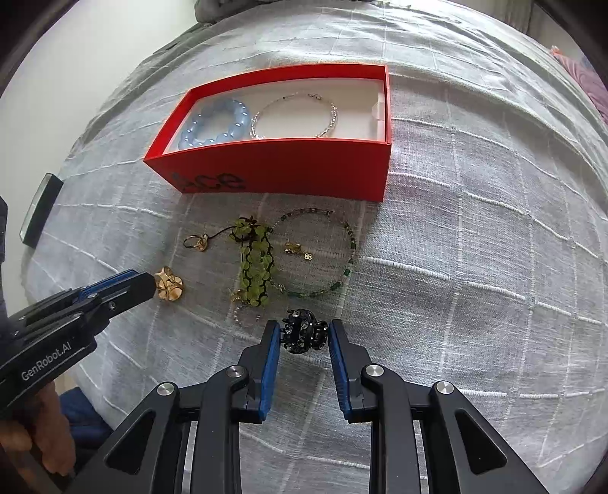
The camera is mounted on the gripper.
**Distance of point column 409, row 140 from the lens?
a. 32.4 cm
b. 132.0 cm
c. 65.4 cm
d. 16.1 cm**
d

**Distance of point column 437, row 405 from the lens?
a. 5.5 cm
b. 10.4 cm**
a

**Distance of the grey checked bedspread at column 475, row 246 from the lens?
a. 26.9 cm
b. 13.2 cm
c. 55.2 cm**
b

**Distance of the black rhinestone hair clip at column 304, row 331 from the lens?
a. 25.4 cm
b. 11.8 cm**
b

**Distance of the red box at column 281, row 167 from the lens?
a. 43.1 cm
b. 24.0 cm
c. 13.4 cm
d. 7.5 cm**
c

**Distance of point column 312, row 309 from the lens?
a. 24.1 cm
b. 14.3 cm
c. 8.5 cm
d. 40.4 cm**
b

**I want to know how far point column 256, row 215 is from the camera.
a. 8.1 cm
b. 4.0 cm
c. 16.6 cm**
c

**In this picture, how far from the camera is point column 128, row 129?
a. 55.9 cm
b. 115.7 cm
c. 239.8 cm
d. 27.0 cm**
d

